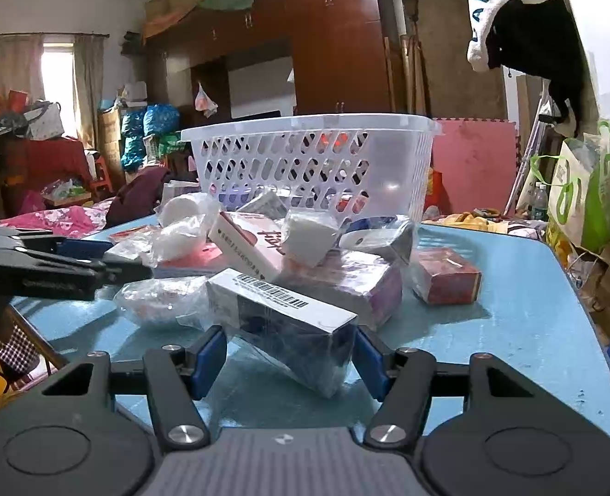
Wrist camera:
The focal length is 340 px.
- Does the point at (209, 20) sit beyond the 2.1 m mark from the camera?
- Yes.
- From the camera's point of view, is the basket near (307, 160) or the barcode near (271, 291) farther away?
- The basket.
